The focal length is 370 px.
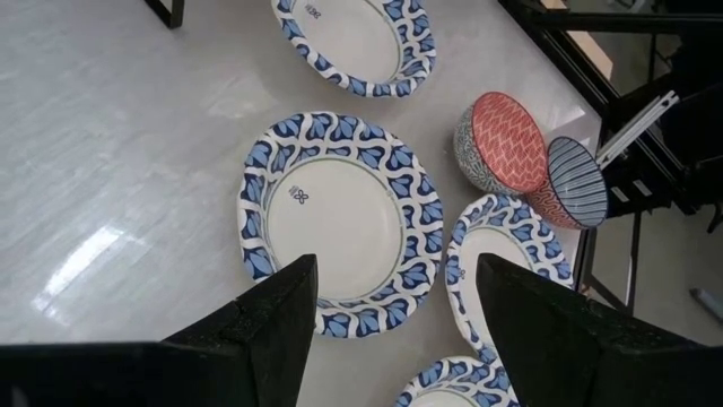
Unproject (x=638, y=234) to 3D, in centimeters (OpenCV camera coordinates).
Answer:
(170.3, 16.7, 225.0)

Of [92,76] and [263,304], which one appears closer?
[263,304]

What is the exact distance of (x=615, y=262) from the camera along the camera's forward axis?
2.010 m

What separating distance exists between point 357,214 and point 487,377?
18.6 centimetres

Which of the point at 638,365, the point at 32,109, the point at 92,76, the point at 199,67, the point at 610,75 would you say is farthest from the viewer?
the point at 610,75

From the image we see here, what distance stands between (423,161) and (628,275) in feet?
7.268

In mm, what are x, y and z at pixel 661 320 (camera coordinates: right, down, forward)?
(1714, 651, 2090)

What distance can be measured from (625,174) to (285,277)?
32.95 inches

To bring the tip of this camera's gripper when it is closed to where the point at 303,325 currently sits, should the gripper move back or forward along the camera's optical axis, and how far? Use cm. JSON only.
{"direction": "back", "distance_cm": 2.1}

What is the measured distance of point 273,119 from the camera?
1.096ft

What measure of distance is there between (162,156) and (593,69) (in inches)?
28.42

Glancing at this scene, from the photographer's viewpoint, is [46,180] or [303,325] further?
[46,180]

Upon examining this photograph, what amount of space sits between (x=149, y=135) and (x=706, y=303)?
3.400m

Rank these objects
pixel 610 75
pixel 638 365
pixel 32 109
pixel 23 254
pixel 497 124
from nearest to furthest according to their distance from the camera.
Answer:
pixel 638 365
pixel 23 254
pixel 32 109
pixel 497 124
pixel 610 75

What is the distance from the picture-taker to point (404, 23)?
0.422 meters

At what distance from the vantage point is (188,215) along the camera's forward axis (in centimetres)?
27.6

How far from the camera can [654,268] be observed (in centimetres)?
223.3

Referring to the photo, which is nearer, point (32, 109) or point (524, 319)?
point (524, 319)

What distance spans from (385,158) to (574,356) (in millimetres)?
293

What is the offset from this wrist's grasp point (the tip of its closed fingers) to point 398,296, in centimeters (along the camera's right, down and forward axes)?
(1.8, 5.6, 20.1)

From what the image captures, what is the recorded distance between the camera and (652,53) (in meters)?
3.305

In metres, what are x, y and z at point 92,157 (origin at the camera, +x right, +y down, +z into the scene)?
(-0.192, -0.035, 0.255)

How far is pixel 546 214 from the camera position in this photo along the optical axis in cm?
43.7

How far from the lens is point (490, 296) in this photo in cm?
9.6

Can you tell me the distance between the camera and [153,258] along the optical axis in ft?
0.844

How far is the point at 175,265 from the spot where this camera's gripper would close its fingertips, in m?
0.214

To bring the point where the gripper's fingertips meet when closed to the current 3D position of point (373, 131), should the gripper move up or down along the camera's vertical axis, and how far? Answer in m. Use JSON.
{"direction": "up", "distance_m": 0.088}
